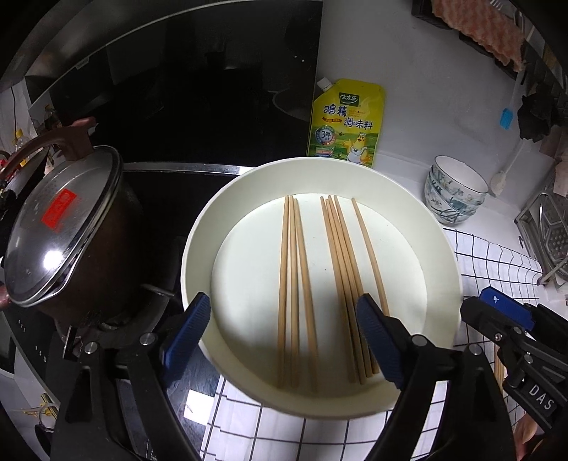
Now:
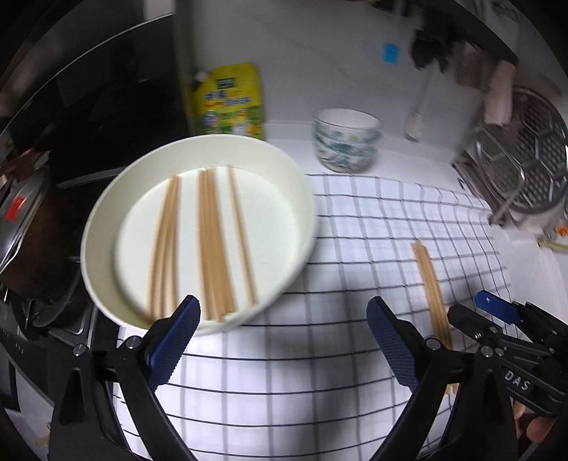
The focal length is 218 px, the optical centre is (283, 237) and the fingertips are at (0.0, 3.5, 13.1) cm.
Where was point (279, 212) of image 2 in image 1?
[410, 267]
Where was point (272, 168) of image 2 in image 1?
[406, 217]
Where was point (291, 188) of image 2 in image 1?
[424, 242]
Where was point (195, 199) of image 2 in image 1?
[323, 232]
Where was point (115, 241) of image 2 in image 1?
[216, 263]
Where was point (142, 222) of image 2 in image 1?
[250, 246]
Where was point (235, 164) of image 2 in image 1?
[360, 198]
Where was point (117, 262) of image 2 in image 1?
[217, 290]
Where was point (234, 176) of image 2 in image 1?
[360, 212]
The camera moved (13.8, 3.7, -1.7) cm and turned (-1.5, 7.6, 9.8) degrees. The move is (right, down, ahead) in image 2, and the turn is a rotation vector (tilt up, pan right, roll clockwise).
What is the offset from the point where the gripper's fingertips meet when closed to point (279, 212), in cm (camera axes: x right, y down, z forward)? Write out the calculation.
Match in image 1: (410, 267)
Lens distortion: too large to triangulate
Depth by eye ≈ 28.9 cm
Right of the camera = (x - centre x) · depth / focal length = (279 - 283) · 28.9 / 218 = -0.5 cm
Down from the camera = (y - centre y) · depth / focal length = (212 - 237) · 28.9 / 218 = -3.3 cm
From the fingertips = (right, down, depth) - fingertips = (-0.5, -3.3, 28.9) - (0.0, 3.5, 13.1) = (-0.5, -6.8, 15.8) cm
Between the fingers? no
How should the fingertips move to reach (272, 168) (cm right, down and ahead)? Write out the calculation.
Match in image 1: (406, 217)
Lens distortion: too large to triangulate
Depth by eye ≈ 30.1 cm
Right of the camera ≈ -1.6 cm
Down from the camera ≈ -9.9 cm
From the fingertips = (right, down, depth) - fingertips = (-1.6, -9.9, 30.1) - (0.0, 3.5, 13.1) = (-1.6, -13.4, 17.0) cm
Between the fingers? no
